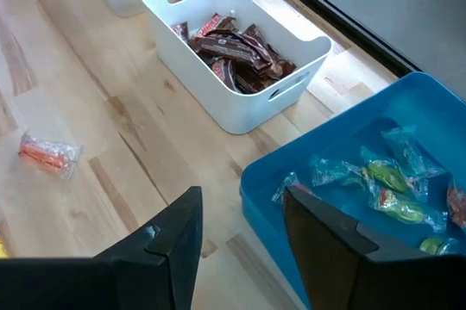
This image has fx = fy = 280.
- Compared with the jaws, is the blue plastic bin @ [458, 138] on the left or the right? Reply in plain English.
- For the blue plastic bin @ [458, 138], it's right.
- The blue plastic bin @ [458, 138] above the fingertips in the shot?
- Yes.
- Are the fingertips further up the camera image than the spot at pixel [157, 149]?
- No.
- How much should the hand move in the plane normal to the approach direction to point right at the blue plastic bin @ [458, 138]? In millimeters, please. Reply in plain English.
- Shift 246 mm right and 36 mm down.
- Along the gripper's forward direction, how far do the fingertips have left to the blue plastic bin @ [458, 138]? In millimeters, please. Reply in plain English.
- About 196 mm.
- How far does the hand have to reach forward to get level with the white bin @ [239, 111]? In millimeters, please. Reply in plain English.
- I'd say 181 mm.
